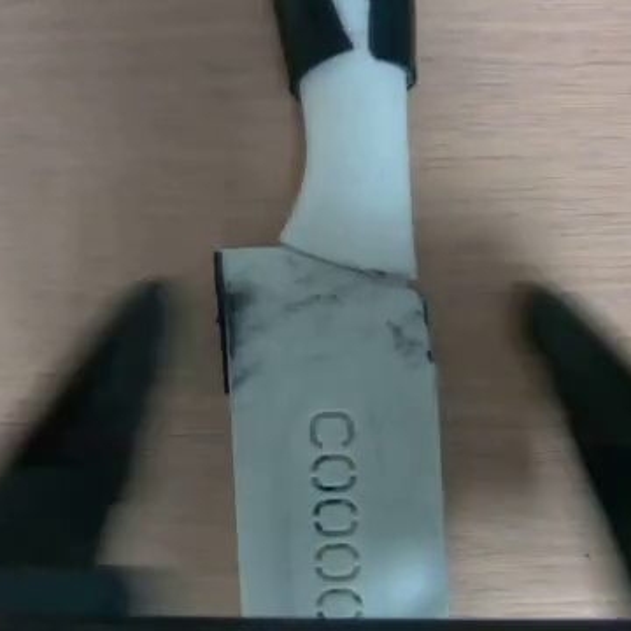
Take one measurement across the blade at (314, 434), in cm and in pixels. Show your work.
True span ≈ 4.3 cm
Opposite edges: (233, 440), (436, 426)
Span in the image = √((436 - 233)² + (440 - 426)²) = 203 px
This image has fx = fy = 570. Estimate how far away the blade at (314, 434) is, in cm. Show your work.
Depth = focal length × true span / span in the image = 570 × 4.3 / 203 = 12.1 cm
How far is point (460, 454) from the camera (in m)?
0.141
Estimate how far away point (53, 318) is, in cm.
14.4
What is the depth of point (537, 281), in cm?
14.7
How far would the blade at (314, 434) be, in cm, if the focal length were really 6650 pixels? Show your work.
Depth = focal length × true span / span in the image = 6650 × 4.3 / 203 = 140.9 cm
